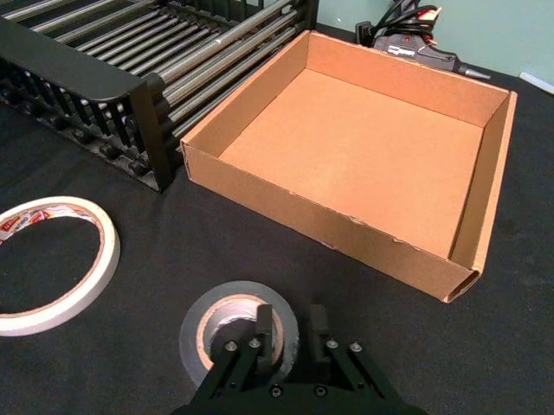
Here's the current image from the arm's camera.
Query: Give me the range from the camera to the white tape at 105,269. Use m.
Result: Maybe 0.204 metres.
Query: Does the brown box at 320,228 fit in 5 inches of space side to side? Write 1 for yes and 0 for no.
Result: 0
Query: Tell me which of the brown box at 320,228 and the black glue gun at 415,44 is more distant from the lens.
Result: The more distant is the black glue gun.
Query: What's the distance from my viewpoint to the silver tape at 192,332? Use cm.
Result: Looks like 17.9 centimetres.
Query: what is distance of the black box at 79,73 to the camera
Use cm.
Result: About 19.4 centimetres.
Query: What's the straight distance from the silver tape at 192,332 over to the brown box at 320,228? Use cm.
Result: About 9.9 centimetres, straight-line.
